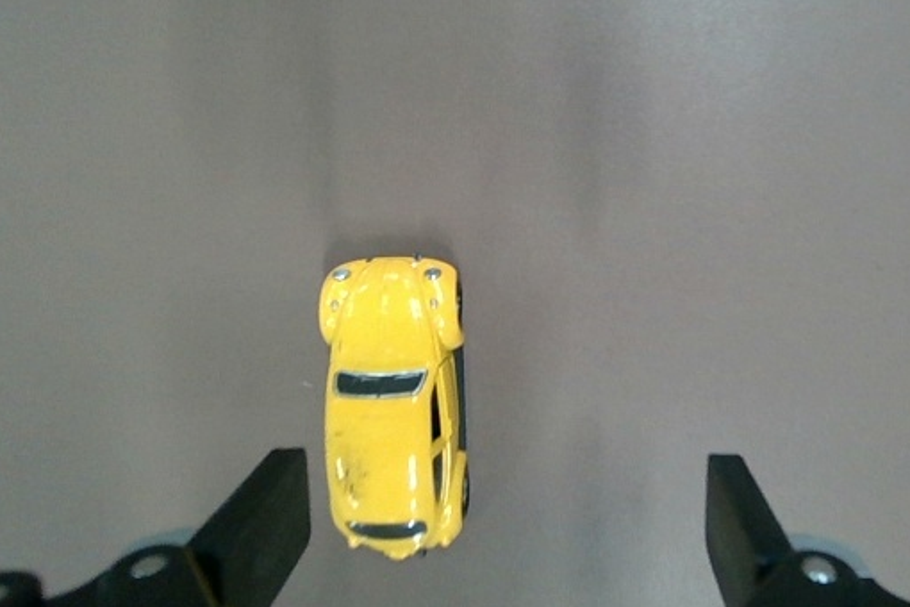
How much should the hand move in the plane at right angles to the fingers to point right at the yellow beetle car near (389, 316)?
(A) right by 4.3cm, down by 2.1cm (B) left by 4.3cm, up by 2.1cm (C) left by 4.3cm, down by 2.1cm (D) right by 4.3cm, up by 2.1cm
(B) left by 4.3cm, up by 2.1cm
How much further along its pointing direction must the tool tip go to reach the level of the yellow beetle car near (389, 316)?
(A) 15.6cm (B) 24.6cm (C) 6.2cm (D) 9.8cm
(C) 6.2cm
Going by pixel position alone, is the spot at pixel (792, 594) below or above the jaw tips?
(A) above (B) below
(B) below
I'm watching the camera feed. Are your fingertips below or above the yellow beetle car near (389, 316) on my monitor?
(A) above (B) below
(B) below
